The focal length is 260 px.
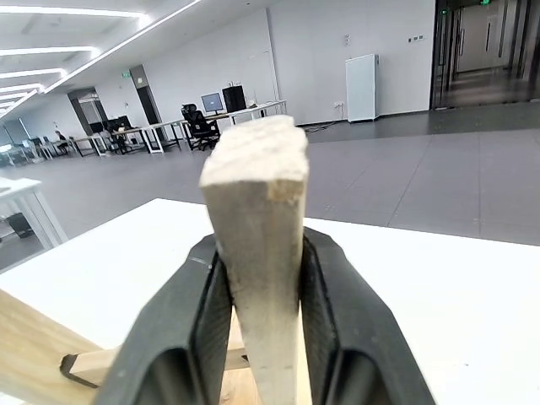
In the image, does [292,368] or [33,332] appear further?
[33,332]

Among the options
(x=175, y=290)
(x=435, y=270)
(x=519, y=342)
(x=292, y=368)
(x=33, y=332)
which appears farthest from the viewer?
(x=435, y=270)

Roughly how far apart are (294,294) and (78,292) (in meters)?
0.487

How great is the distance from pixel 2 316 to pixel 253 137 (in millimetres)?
179

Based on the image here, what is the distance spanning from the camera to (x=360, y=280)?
0.066 m

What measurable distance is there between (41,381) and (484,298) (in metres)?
0.375

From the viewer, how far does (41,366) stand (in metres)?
0.152

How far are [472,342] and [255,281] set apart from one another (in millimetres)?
257

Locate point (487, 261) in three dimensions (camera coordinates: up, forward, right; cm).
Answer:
(-5.3, 30.5, 26.0)

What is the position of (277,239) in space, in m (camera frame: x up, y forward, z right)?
(-0.006, 0.065, 0.002)

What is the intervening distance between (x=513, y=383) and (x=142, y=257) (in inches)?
20.65

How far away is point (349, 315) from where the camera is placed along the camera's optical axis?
0.057 metres

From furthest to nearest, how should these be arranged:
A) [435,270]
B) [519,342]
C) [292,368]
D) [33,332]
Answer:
[435,270] → [519,342] → [33,332] → [292,368]

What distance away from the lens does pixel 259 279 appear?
0.073 m

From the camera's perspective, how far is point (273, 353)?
0.312 ft

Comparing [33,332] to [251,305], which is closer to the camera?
[251,305]

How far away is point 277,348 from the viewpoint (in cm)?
9.3

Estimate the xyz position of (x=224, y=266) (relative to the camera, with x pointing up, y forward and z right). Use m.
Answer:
(-0.014, 0.073, -0.013)

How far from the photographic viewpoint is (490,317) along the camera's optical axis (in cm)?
24.3

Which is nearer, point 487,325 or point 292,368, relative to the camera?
point 292,368

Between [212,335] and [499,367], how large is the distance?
261mm

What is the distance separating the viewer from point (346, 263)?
0.070 m

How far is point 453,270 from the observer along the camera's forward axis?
0.998 ft
